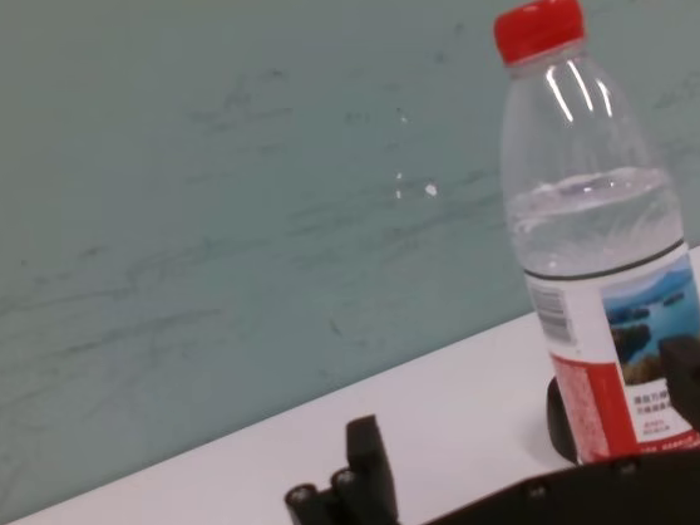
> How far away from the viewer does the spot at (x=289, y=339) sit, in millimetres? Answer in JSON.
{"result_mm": 570}
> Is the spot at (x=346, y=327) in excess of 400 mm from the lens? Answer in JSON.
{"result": true}
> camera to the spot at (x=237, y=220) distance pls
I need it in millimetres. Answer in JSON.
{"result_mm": 546}
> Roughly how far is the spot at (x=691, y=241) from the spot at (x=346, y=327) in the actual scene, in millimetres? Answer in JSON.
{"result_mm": 311}
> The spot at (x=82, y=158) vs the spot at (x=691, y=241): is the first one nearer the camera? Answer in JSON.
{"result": true}
